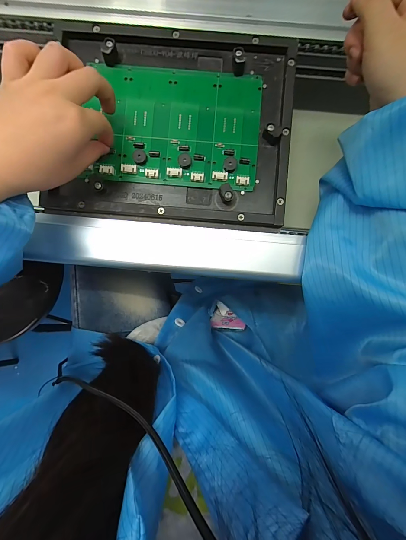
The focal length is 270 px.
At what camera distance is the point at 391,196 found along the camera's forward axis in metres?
0.206

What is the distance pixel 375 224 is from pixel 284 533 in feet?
0.751

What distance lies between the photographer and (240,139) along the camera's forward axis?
271 millimetres

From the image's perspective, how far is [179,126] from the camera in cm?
27.3

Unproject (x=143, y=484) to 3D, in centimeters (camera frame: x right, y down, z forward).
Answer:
(-3.8, 13.8, 17.1)

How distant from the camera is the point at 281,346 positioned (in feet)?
1.711

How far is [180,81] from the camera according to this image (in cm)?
27.5

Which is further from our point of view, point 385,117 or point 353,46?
point 353,46

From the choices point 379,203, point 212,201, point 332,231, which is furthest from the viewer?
point 212,201

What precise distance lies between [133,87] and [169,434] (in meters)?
0.330

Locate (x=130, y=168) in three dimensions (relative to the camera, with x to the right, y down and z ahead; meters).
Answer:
(-0.073, -0.102, 0.266)

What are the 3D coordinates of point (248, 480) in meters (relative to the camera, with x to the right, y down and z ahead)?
(0.031, 0.143, 0.181)

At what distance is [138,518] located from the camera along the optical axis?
151 mm

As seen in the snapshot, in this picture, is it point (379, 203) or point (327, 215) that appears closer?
point (379, 203)

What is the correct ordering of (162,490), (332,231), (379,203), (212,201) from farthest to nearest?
(212,201) → (332,231) → (379,203) → (162,490)

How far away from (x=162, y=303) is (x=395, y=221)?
1.260 ft

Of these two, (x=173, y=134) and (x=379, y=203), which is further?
(x=173, y=134)

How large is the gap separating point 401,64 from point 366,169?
2.78 inches

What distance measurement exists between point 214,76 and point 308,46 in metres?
0.107

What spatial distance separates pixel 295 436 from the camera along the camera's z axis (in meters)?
0.237

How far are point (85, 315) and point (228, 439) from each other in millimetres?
328

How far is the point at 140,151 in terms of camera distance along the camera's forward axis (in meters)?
0.265

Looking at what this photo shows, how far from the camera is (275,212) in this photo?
0.264 m
